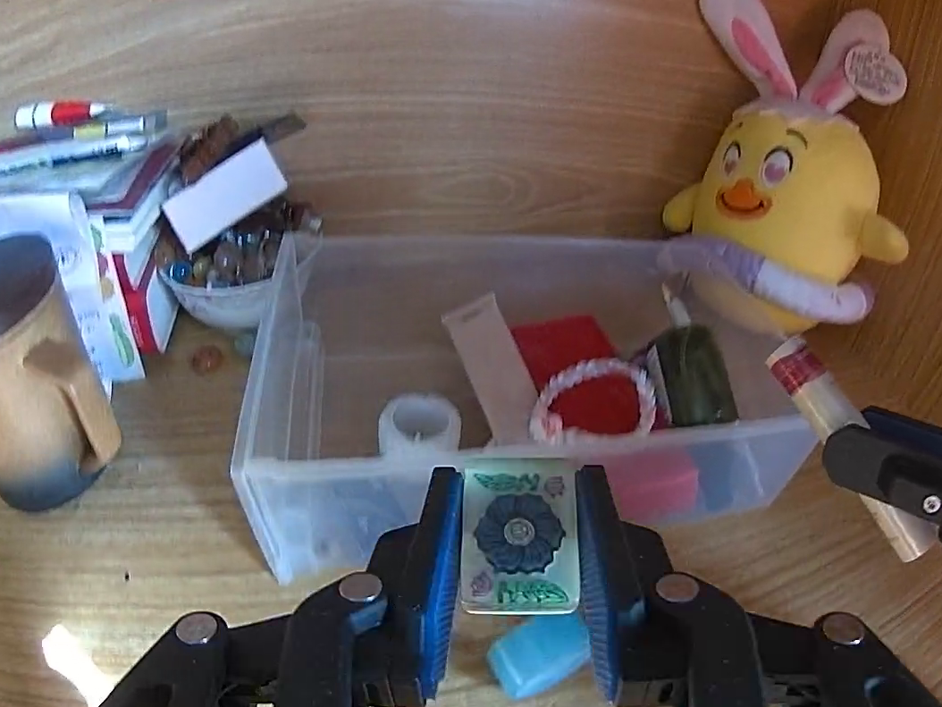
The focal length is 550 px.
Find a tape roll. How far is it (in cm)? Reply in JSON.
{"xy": [419, 421], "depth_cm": 26.0}
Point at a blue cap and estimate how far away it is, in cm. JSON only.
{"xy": [540, 653], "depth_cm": 16.8}
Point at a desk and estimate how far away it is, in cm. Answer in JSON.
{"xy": [102, 573], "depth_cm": 18.1}
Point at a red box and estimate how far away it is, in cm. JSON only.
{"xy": [576, 357], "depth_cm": 30.8}
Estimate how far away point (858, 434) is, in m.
0.14
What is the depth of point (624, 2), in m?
0.34
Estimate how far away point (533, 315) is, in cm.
33.9
